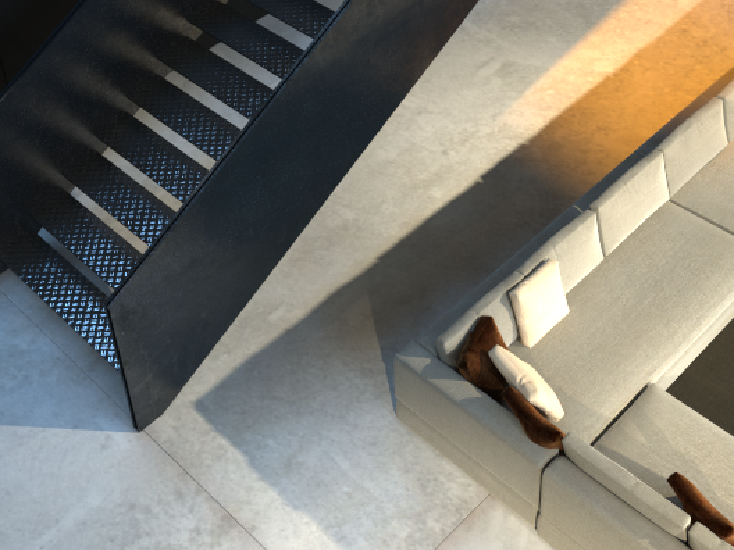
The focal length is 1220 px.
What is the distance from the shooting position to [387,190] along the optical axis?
8892 mm

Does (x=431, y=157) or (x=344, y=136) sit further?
(x=431, y=157)

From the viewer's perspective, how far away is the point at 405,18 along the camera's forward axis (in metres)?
7.39

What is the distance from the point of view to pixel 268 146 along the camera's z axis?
23.1 ft

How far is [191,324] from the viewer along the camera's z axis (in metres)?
7.39

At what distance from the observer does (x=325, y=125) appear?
290 inches

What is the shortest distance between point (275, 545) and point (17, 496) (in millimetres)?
1537

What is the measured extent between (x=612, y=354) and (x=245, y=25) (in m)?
3.33

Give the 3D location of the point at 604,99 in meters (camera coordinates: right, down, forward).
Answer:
(1.84, -1.36, 9.50)

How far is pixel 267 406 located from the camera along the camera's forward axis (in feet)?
25.2

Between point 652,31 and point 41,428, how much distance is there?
5781 millimetres

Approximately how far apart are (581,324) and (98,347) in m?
2.97

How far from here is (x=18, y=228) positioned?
836 centimetres

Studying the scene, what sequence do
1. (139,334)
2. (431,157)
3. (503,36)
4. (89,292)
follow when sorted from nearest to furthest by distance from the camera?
(139,334) < (89,292) < (431,157) < (503,36)

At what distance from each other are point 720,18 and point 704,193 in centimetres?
260

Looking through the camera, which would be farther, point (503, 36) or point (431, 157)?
point (503, 36)

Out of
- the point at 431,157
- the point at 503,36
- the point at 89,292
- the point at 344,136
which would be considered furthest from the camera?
the point at 503,36

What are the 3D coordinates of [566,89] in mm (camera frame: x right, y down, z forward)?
(1571, -1447, 9593)

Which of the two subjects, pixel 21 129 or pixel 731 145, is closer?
pixel 21 129

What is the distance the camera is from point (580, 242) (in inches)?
299

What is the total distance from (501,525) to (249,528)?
1.38m

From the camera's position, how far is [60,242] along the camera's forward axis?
8.22 meters

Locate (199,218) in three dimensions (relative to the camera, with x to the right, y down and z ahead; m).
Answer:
(-0.94, -0.31, 6.93)
